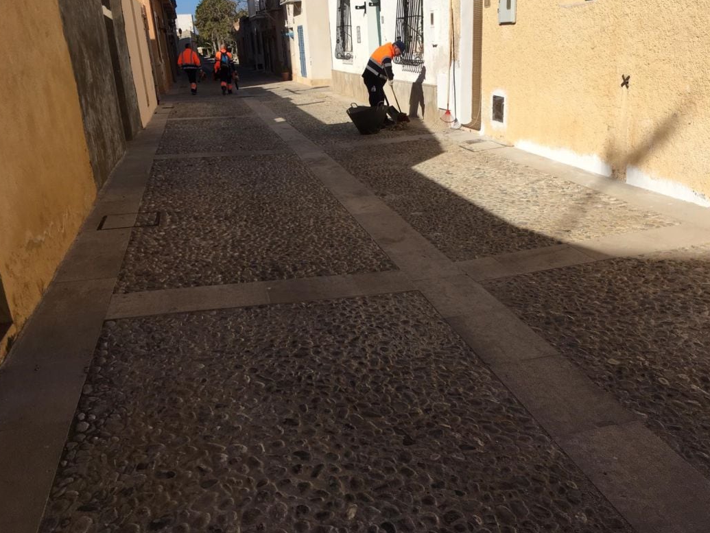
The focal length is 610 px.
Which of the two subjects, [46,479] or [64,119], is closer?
[46,479]

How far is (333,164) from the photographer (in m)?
9.08

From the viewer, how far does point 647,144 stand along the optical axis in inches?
254

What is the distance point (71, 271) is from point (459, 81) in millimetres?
8031

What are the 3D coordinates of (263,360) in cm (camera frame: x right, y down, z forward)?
(-53, 54, 353)

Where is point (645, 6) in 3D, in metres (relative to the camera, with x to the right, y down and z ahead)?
(2.99, -2.67, 6.22)

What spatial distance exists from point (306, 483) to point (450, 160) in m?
7.06

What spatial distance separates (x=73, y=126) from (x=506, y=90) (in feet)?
20.4

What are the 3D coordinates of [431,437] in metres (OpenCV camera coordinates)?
(0.35, 0.79, 2.80)

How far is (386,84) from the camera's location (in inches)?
591

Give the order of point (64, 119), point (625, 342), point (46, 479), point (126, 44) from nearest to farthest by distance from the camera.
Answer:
point (46, 479)
point (625, 342)
point (64, 119)
point (126, 44)

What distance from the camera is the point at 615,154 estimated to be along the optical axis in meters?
6.99

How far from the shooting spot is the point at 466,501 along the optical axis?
2411 millimetres

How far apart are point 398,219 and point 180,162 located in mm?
4835

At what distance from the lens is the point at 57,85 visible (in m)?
5.88

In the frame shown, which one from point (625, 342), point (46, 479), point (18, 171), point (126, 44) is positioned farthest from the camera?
point (126, 44)

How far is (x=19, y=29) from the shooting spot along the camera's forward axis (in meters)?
4.76

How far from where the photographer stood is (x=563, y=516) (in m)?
2.32

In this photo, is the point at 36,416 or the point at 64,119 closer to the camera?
the point at 36,416

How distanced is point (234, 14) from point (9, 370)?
5869 centimetres

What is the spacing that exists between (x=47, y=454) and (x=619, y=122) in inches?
254

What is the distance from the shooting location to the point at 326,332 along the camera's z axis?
3848mm

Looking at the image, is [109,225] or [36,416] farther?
[109,225]
